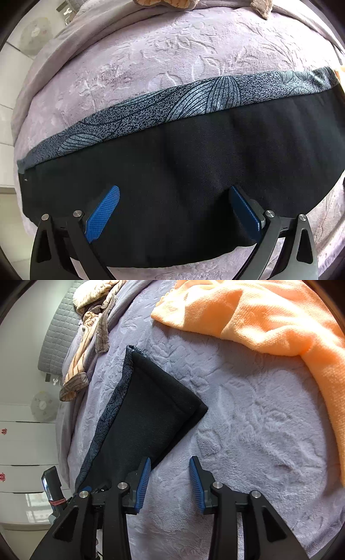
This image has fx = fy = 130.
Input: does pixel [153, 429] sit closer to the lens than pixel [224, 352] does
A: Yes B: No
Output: B
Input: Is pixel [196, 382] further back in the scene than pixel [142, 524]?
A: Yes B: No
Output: B
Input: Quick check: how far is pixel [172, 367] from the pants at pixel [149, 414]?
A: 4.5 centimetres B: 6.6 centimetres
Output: B
